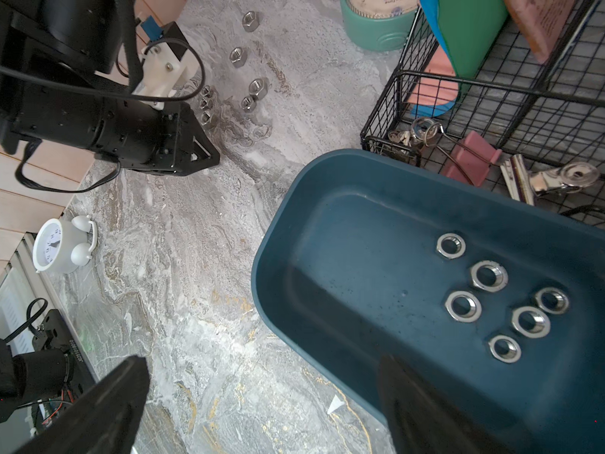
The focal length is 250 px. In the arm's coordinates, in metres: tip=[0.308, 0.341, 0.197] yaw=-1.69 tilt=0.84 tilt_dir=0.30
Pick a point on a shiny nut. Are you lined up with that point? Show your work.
Shiny nut: at (238, 55)
Going straight down, the gripper lands at: (341, 329)
Gap right in the picture ≈ -0.126 m
Gap up in the picture ≈ 0.369 m
Picture right, in the arm's axes = (cos(yaw), sin(yaw)) = (cos(-1.69), sin(-1.69)) = (-0.119, -0.993)
Picture up, in the arm's axes = (-sin(yaw), cos(yaw)) = (0.993, -0.119)
Move = gap right × picture right + gap up × picture up = -0.126 × (-0.119, -0.993) + 0.369 × (0.993, -0.119) = (0.381, 0.081) m
Target = tip + move = (0.308, 0.341) + (0.381, 0.081) = (0.689, 0.422) m
Length of the move = √(0.381² + 0.081²) = 0.390 m
Lined up (within 0.02 m)? 0.390 ≥ 0.02, so no
